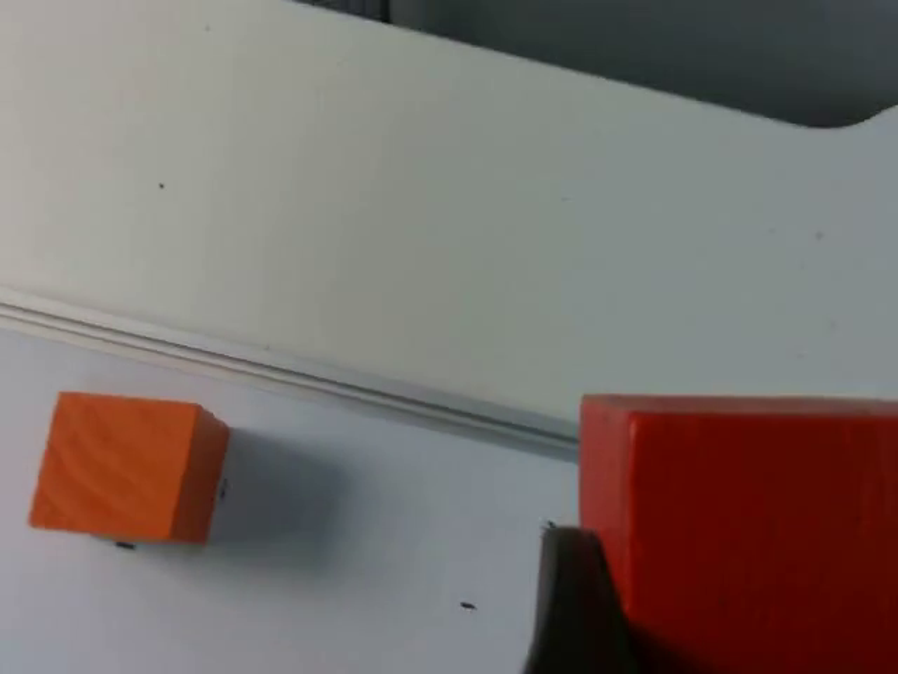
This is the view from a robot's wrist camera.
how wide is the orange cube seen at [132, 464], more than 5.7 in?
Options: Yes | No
No
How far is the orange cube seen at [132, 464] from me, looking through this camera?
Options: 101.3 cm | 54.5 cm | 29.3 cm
29.3 cm
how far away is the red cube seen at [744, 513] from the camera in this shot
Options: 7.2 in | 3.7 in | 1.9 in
3.7 in
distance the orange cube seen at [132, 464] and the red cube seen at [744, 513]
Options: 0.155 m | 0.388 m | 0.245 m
0.245 m
